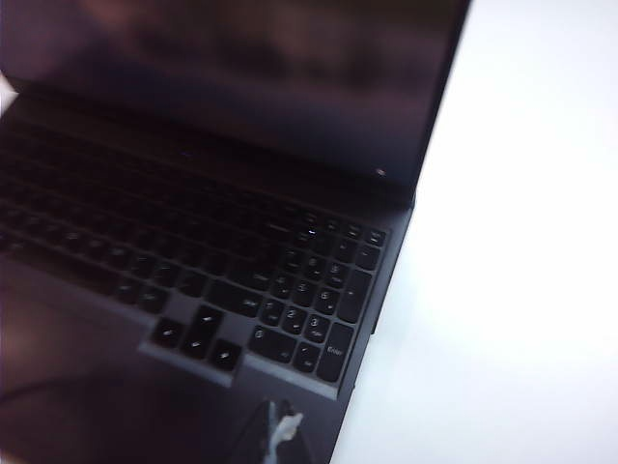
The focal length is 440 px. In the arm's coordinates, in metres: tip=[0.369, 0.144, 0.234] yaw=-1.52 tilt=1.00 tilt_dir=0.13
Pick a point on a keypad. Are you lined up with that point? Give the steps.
Keypad: at (315, 295)
Going straight down, the gripper lands at: (337, 427)
Offset right in the image: about -0.014 m
Offset up in the image: about 0.078 m
Image right, in the arm's axes = (cos(yaw), sin(yaw)) = (cos(-1.52), sin(-1.52)) = (0.051, -0.999)
Image up, in the arm's axes = (-sin(yaw), cos(yaw)) = (0.999, 0.051)
Move = offset right * image right + offset up * image up = -0.014 * (0.051, -0.999) + 0.078 * (0.999, 0.051) = (0.077, 0.018) m
Goal = tip + move = (0.369, 0.144) + (0.077, 0.018) = (0.446, 0.162) m
Length of the move = sqrt(0.077^2 + 0.018^2) = 0.079 m
Lined up (within 0.02 m)? 0.079 >= 0.02, so no
